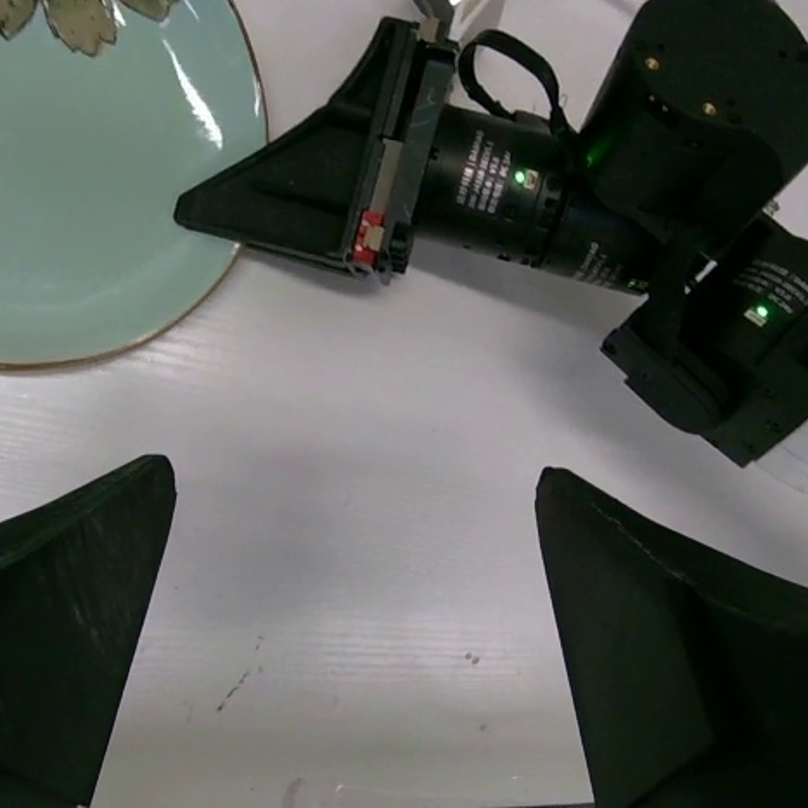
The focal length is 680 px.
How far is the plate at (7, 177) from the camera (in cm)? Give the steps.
Physical size: about 13.8 cm
Edge pixels: (45, 25), (45, 364)
Size in pixels = 364 - 25 = 339 px
Depth = focal length * physical size / size in pixels = 680 * 13.8 / 339 = 27.7 cm
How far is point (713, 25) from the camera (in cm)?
20.5
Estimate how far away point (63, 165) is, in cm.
28.0
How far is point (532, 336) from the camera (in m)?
0.370
